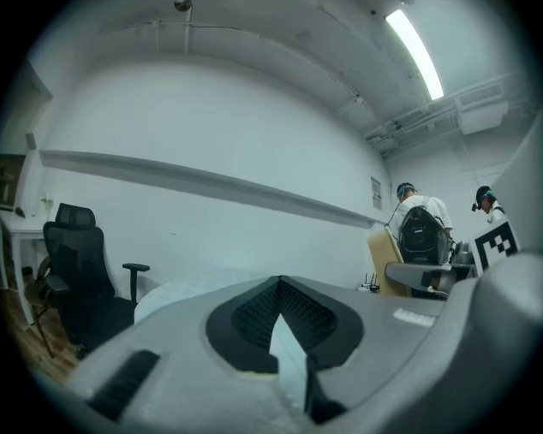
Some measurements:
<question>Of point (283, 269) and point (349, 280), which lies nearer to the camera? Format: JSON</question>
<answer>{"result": "point (283, 269)"}</answer>
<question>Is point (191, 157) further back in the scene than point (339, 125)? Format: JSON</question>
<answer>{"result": false}</answer>
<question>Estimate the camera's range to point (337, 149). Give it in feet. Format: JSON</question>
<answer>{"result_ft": 5.0}</answer>
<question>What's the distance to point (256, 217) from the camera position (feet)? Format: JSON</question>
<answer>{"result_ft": 3.9}</answer>
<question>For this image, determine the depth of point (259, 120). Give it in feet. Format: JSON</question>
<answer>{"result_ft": 3.6}</answer>
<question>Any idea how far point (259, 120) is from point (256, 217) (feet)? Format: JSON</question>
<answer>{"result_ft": 3.1}</answer>
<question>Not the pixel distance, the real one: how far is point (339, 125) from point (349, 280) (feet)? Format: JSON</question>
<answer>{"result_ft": 7.9}</answer>
